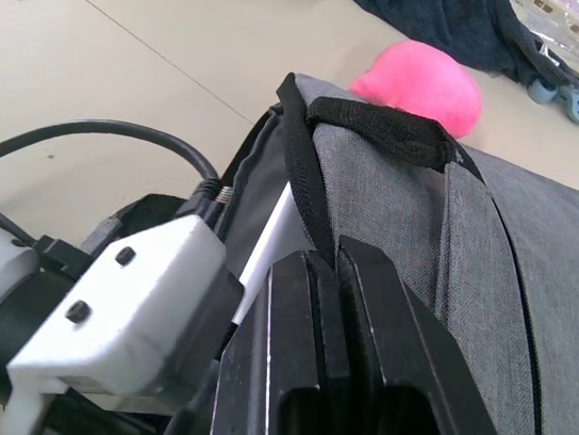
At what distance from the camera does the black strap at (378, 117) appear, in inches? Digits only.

5

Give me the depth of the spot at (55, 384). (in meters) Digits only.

0.10

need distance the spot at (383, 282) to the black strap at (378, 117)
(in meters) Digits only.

0.07

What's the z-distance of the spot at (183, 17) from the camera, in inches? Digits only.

14

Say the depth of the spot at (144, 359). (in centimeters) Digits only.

9

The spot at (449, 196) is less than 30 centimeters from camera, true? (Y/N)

Y

